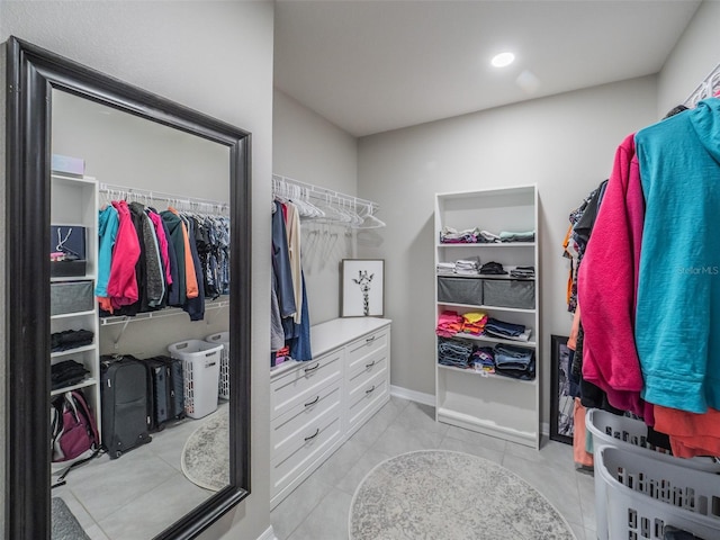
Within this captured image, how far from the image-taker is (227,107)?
4.59ft

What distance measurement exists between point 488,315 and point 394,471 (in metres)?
1.51

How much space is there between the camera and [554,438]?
255 centimetres

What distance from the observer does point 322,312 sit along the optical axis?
10.2 feet

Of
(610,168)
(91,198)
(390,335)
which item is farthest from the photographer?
(390,335)

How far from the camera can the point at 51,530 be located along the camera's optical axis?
0.90 metres

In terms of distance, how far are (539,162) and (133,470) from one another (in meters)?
3.19

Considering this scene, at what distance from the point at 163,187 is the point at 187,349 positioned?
0.65 m

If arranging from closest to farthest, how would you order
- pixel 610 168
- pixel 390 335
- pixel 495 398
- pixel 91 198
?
pixel 91 198 < pixel 610 168 < pixel 495 398 < pixel 390 335

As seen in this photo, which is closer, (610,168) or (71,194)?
(71,194)

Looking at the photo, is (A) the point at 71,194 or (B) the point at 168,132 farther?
(B) the point at 168,132

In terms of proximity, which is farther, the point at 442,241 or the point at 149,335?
the point at 442,241

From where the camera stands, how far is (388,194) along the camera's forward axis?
335 centimetres

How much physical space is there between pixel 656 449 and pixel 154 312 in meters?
2.38

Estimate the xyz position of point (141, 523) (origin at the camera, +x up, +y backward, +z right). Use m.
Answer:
(-0.90, -1.13, -0.78)

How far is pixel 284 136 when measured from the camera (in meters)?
2.60

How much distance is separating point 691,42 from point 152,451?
3288 millimetres

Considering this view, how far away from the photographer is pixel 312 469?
2.15 meters

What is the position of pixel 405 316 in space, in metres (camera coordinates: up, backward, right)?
(-0.48, -3.29, 0.47)

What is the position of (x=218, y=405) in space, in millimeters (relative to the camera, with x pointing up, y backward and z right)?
(-593, -1389, -618)

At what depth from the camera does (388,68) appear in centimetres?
221

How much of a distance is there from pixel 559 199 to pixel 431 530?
248 centimetres

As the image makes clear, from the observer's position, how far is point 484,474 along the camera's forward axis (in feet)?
7.02
